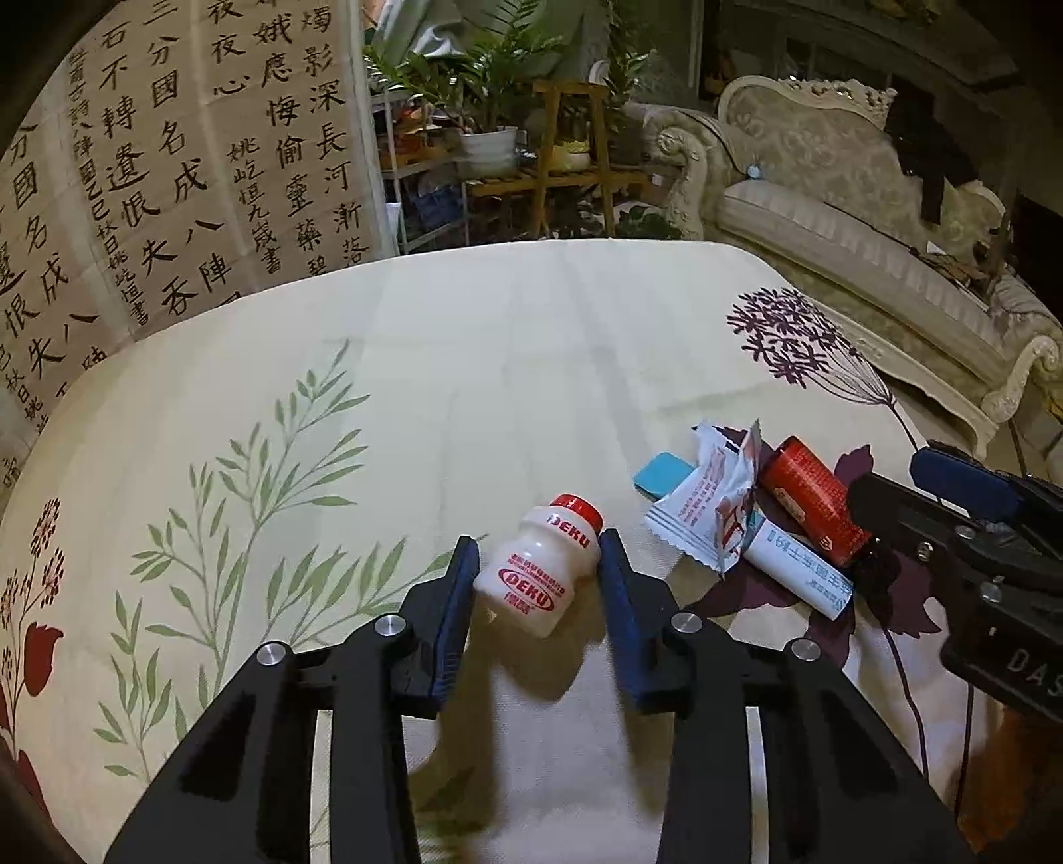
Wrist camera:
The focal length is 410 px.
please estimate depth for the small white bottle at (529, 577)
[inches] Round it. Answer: Depth: 4 in.
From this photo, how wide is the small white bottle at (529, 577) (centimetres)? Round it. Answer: Looks like 2 cm.
